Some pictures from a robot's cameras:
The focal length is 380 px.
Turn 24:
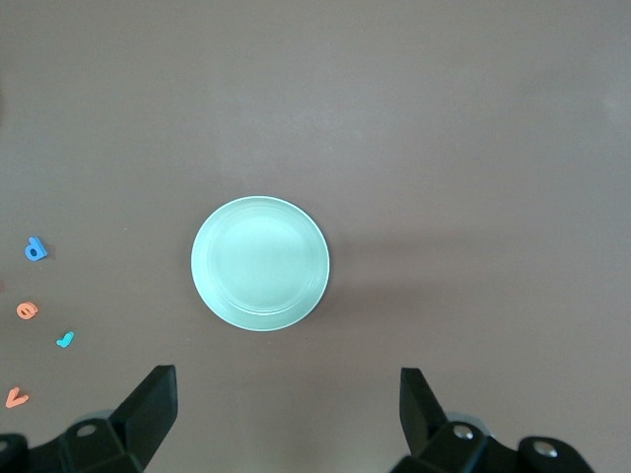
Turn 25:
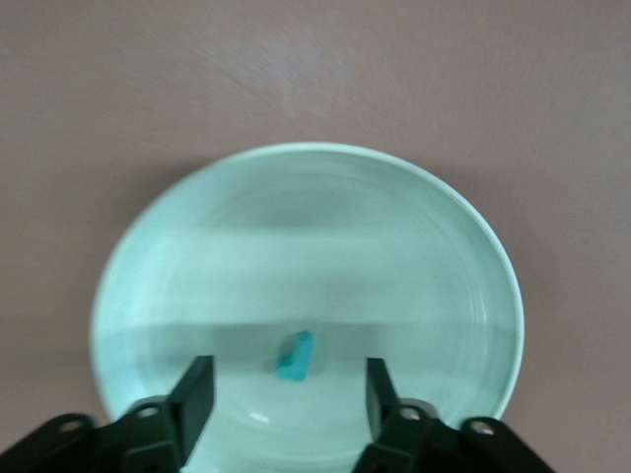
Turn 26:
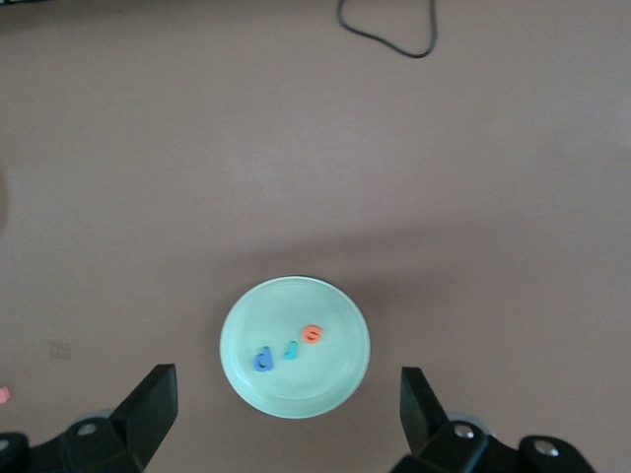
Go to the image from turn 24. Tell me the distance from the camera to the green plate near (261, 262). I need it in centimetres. It's roughly 56.6 centimetres from the lens.
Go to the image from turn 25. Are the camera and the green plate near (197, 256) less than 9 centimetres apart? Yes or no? No
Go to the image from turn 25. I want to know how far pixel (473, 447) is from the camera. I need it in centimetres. Roughly 9.8 centimetres.
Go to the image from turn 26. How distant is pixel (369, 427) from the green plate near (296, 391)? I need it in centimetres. They're about 11.9 centimetres apart.
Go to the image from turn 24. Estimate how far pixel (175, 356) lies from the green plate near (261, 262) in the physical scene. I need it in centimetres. Looks like 20.8 centimetres.
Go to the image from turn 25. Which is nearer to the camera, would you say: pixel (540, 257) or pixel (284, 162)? Going with pixel (284, 162).
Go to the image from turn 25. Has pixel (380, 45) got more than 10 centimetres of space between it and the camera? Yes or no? Yes
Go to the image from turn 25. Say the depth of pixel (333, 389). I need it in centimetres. Depth: 20.7 centimetres.
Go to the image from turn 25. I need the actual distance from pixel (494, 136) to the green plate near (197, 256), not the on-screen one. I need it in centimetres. I'd say 15.2 centimetres.
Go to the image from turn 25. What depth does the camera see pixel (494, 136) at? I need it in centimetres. It's about 17.9 centimetres away.
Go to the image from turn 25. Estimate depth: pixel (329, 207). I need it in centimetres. Somewhere near 18.0 centimetres.
